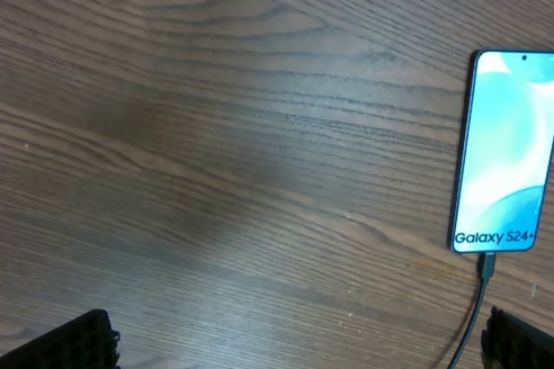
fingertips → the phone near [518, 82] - 27.3 cm
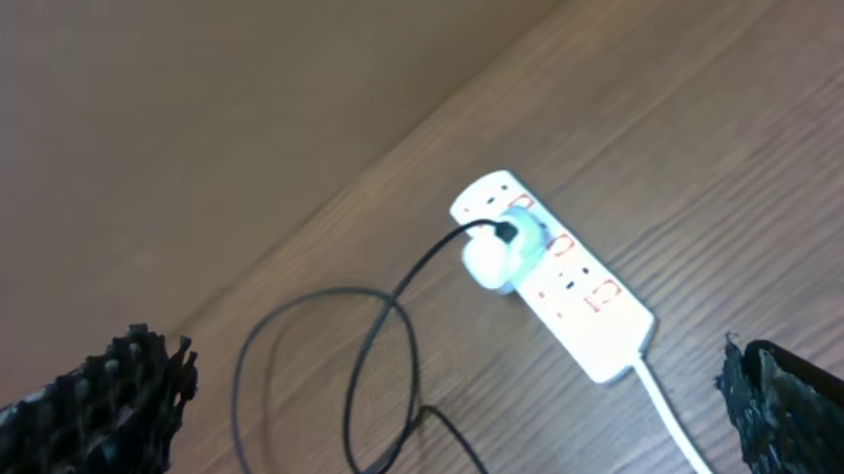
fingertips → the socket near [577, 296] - 37.0 cm
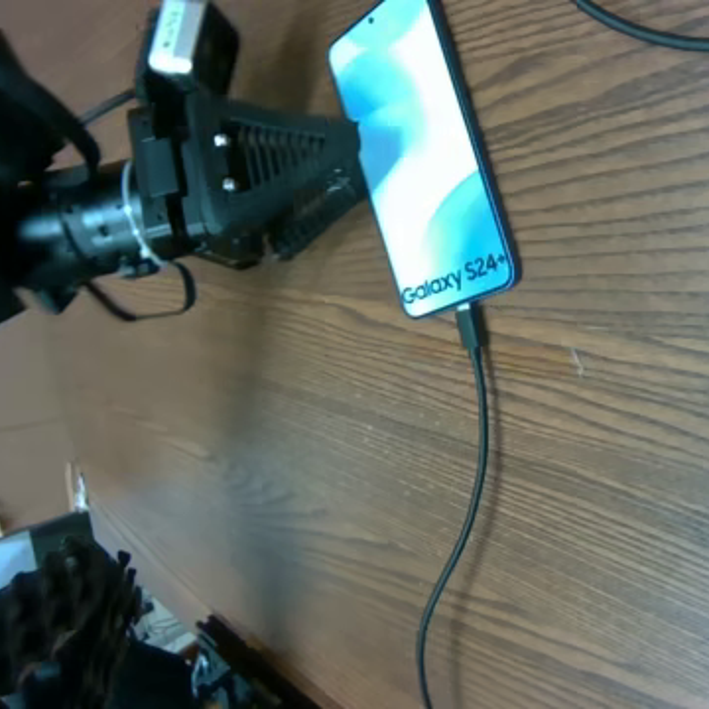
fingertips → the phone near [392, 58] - 29.6 cm
